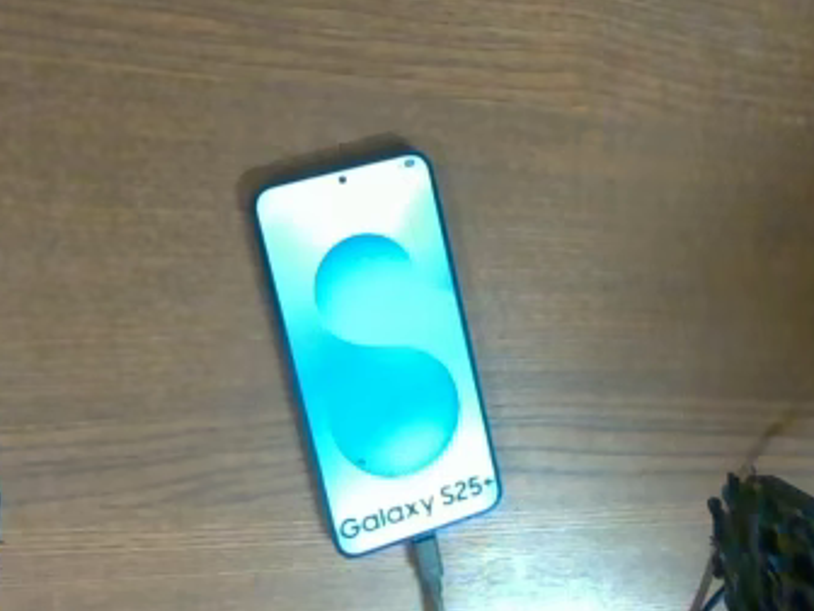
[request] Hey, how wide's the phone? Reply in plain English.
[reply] Roughly 7.3 centimeters.
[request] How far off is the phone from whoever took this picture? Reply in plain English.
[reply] The phone sits about 31.5 centimeters away.
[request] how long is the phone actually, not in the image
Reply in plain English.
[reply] Best guess, 15.6 centimeters.
